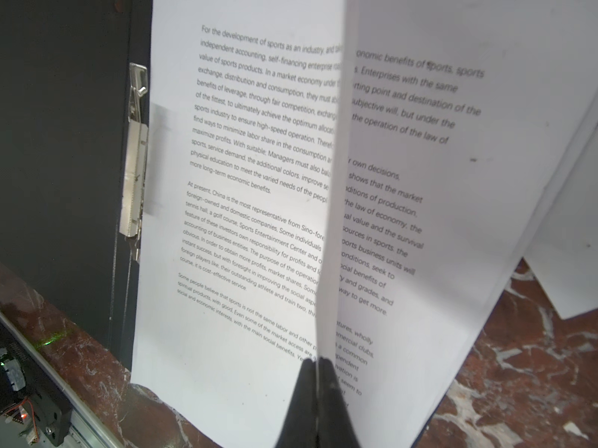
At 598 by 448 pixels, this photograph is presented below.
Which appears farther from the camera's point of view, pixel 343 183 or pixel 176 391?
pixel 176 391

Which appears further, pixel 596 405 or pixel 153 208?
pixel 153 208

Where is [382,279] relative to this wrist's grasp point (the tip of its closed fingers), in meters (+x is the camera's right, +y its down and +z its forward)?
(0.038, -0.024, 0.033)

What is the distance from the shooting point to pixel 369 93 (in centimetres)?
11.6

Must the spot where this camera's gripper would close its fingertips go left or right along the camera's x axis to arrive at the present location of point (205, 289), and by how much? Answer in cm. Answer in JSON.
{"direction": "left", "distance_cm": 6.9}

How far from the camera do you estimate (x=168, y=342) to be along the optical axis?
20.9 cm

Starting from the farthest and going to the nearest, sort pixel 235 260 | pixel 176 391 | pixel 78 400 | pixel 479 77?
pixel 78 400, pixel 176 391, pixel 235 260, pixel 479 77

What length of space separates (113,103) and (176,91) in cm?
6.9

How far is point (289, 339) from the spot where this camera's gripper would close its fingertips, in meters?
0.068

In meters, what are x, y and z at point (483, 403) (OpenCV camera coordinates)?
(0.093, 0.084, 0.121)

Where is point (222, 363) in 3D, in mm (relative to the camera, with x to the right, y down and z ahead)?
(-55, 95, 187)

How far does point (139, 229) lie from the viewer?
0.658ft

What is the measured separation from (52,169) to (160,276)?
0.492 ft

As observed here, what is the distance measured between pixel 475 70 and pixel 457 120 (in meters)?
0.018

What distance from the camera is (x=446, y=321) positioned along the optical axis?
0.116 m

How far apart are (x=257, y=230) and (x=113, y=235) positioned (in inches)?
5.64

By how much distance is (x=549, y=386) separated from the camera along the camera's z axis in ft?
0.354

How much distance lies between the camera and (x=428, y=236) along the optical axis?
0.374 feet

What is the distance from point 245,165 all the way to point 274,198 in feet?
0.086

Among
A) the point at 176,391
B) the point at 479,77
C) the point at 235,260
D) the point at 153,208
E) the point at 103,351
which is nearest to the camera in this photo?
the point at 479,77

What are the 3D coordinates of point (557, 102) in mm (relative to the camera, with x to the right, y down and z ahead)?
(96, -42, 88)

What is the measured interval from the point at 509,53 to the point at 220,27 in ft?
0.456

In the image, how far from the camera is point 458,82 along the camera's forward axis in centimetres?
10.1

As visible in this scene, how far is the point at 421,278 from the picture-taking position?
11.8cm

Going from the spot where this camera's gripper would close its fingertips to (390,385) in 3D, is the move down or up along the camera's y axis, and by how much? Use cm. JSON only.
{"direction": "down", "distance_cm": 3.1}

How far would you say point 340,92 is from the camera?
12.1 cm

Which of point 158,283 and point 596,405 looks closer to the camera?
point 596,405
